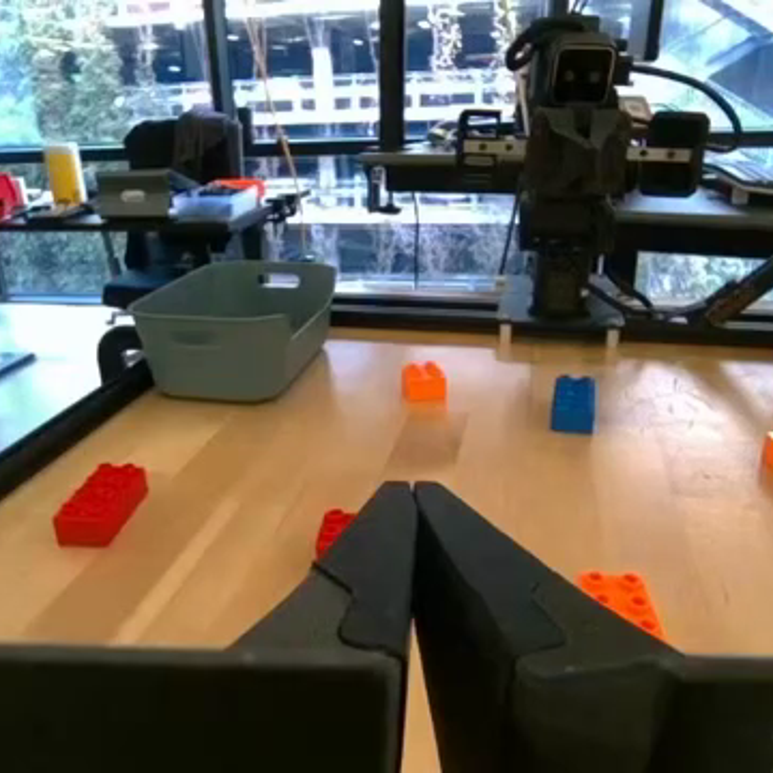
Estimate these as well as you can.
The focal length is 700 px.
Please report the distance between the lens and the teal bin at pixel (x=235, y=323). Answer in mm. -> About 566 millimeters
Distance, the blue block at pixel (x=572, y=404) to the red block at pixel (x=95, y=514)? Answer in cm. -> About 34.5 centimeters
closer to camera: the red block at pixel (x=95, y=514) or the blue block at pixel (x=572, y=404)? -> The red block
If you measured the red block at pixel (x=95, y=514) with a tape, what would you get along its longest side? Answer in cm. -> About 6.6 centimeters
